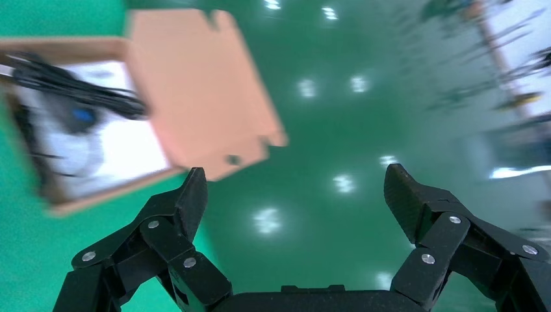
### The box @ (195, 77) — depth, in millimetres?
529 mm

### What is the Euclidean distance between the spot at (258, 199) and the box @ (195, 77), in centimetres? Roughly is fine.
27 cm

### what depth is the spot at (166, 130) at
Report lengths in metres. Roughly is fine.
0.49 m

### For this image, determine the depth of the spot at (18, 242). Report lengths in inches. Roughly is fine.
14 in

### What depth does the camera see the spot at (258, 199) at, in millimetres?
597 mm

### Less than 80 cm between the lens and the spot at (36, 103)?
yes

